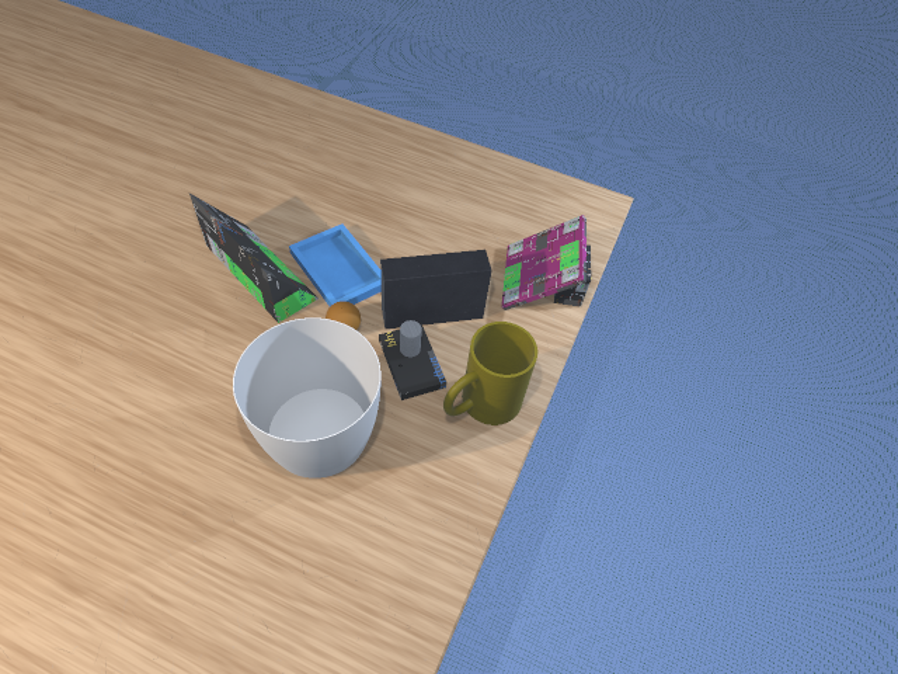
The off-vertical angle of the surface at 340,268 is 90 degrees.
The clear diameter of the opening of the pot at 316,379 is 129 mm.
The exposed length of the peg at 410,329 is 37 mm.
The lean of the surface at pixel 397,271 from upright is 89 degrees.
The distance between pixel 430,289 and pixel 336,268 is 151 mm.
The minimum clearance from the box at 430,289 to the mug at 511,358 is 75 mm.
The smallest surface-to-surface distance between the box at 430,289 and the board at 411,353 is 6 mm.
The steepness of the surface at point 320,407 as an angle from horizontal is 0 degrees.
